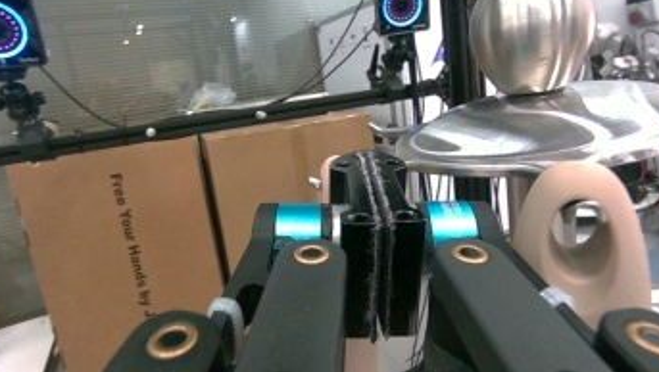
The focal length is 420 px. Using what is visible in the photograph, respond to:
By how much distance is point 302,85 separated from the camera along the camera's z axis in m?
2.592

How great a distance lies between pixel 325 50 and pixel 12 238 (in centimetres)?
204.7

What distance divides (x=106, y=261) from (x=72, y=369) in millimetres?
418

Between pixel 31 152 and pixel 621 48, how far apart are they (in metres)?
2.990

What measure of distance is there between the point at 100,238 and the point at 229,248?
1.558 ft

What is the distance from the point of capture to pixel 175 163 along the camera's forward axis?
5.174 ft

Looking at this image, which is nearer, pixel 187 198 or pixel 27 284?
pixel 187 198

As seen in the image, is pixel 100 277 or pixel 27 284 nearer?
pixel 100 277

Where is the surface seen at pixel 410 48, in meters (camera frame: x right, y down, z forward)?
(0.204, -0.349, 1.050)

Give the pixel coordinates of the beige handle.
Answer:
[327,169]

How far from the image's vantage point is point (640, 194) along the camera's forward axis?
2.437 meters

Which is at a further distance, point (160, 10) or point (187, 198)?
point (160, 10)

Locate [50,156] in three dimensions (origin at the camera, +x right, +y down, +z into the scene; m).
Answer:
(-0.563, -0.060, 0.824)

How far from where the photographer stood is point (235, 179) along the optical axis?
167.2cm

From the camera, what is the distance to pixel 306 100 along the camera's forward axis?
1.017 meters

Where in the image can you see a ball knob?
[531,27]

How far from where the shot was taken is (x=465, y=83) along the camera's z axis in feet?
3.771

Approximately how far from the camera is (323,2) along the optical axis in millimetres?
2614

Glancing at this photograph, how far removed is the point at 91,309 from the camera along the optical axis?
152.8 centimetres
